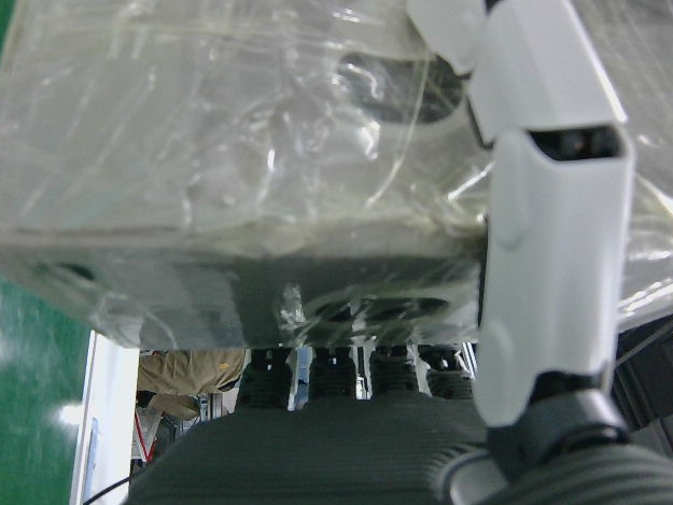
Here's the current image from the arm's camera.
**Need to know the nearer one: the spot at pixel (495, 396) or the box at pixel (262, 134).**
spot at pixel (495, 396)

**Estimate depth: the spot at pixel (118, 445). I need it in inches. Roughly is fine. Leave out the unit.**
40

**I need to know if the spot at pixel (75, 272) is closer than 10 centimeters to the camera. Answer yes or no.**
no

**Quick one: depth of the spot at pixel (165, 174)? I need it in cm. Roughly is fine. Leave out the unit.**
14

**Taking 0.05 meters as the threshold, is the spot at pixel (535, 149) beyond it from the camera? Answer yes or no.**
yes

